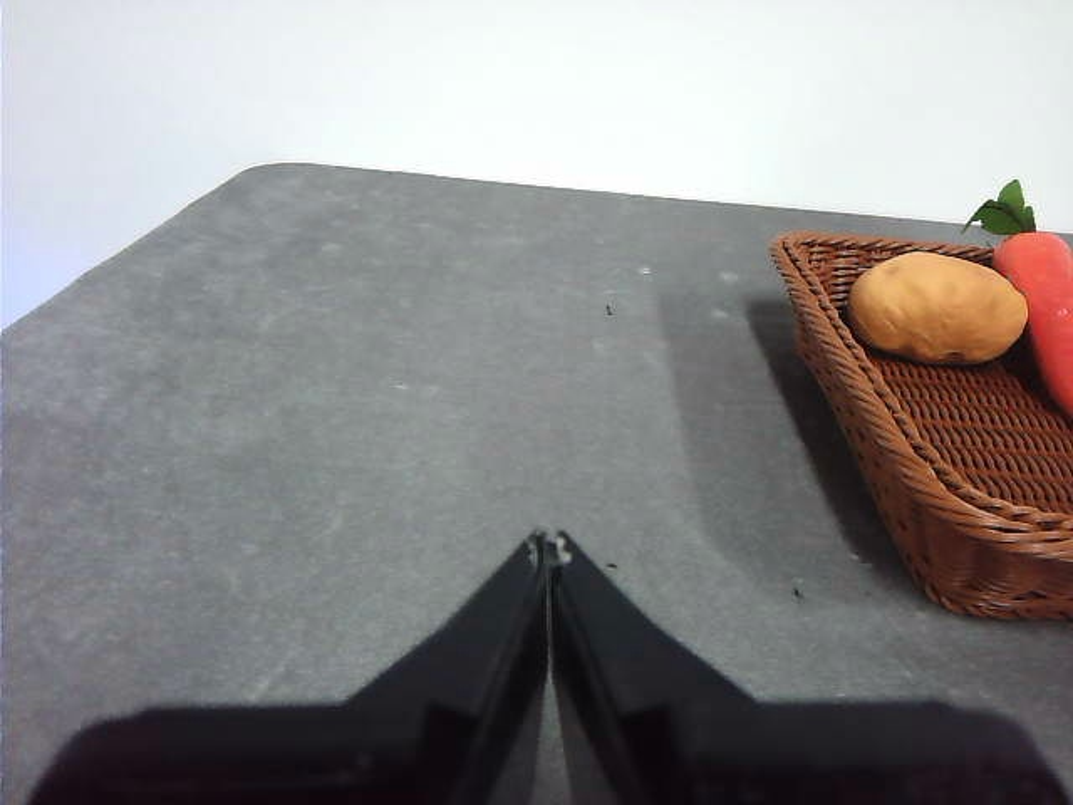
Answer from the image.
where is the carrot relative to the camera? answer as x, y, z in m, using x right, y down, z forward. (0.278, -0.083, 0.439)
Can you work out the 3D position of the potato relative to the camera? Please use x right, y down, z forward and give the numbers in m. (0.205, -0.054, 0.419)
